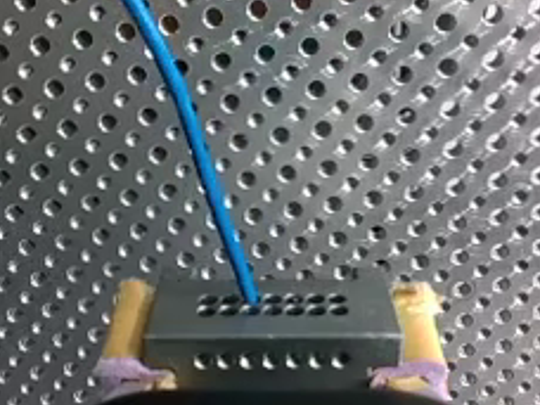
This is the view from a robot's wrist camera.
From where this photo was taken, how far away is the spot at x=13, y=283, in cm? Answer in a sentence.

From the lens, the spot at x=13, y=283 is about 37.9 centimeters away.

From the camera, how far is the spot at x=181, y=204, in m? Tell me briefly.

The depth of the spot at x=181, y=204 is 0.355 meters.

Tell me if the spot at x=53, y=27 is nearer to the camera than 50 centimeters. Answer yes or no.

Yes.

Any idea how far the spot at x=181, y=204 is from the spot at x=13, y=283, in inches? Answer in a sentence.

In the real scene, the spot at x=181, y=204 and the spot at x=13, y=283 are separated by 4.1 inches, point to point.

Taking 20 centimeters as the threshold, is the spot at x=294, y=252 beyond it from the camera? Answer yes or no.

Yes.

